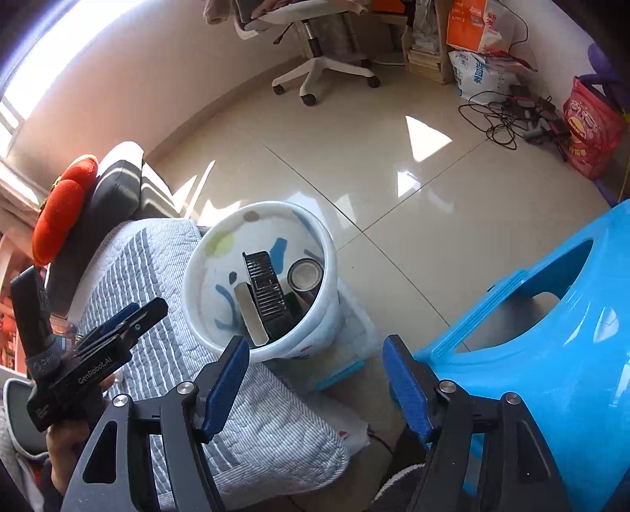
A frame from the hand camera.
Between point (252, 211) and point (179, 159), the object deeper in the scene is point (179, 159).
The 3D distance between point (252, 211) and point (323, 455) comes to 31.3 cm.
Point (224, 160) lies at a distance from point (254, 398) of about 97.9 cm.
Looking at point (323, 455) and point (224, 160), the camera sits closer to point (323, 455).
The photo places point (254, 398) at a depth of 25.5 cm.
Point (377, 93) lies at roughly 82.3 cm from the camera.
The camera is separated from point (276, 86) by 101.1 cm.
